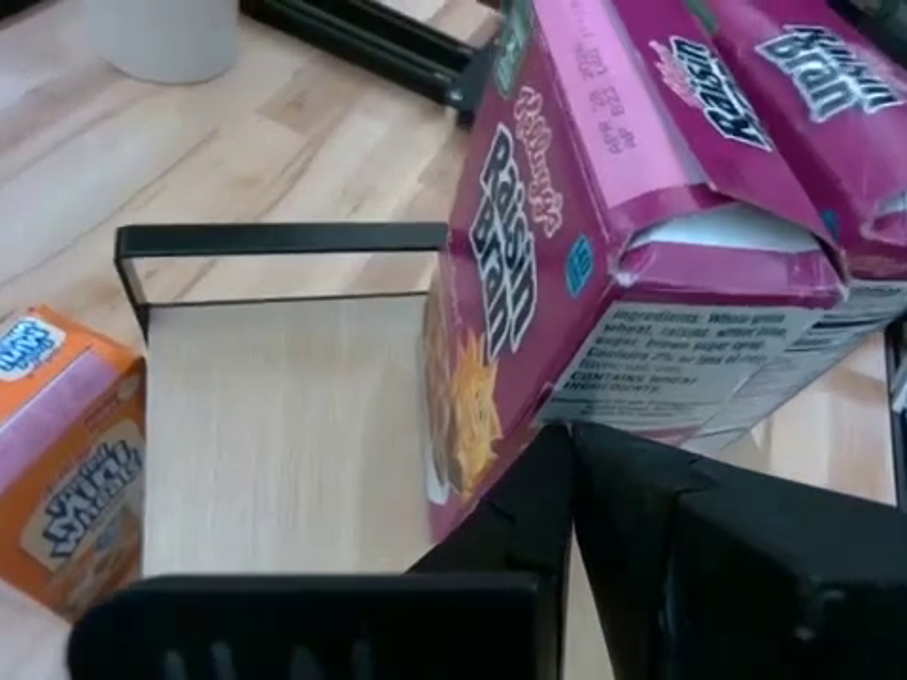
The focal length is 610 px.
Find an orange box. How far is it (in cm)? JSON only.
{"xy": [25, 463], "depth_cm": 17.7}
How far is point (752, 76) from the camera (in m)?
0.120
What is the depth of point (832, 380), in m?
0.492
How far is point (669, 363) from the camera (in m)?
0.108
